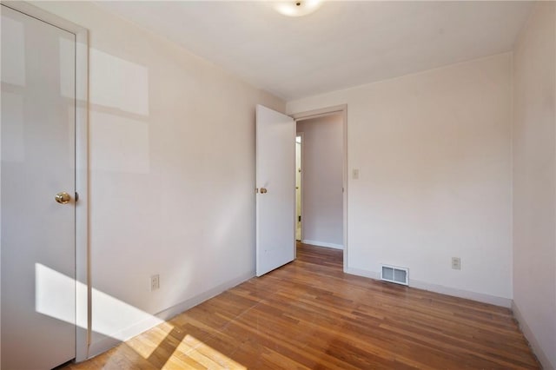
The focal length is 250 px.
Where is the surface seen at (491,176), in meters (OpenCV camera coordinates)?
(1.93, -0.07, 2.23)

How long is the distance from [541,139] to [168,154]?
2.53 metres

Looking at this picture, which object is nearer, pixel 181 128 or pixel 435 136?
pixel 181 128

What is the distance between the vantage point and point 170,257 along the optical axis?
2.03 meters

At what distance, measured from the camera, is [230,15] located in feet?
5.57

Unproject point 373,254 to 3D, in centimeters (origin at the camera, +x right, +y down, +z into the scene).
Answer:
(111, 80, 287)

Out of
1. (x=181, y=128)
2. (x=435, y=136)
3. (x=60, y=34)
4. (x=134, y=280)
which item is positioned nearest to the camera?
(x=60, y=34)

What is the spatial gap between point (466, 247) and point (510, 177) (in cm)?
73

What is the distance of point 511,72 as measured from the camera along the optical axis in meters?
2.16

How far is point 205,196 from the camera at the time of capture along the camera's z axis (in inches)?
92.1

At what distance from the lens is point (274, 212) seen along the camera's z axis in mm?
3117

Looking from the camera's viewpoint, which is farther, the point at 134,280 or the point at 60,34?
the point at 134,280

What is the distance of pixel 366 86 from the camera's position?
290 cm

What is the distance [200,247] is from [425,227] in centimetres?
226

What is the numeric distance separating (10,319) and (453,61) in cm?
372

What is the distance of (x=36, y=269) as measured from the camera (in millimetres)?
1365

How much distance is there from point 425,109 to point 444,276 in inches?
66.9

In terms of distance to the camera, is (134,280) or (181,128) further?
(181,128)

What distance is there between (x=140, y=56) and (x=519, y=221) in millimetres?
3190

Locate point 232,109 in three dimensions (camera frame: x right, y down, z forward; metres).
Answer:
(-0.49, -0.81, 2.64)

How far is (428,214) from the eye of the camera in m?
2.53

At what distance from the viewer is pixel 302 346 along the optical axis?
165 cm

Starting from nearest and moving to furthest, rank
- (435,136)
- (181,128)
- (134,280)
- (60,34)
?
(60,34) → (134,280) → (181,128) → (435,136)
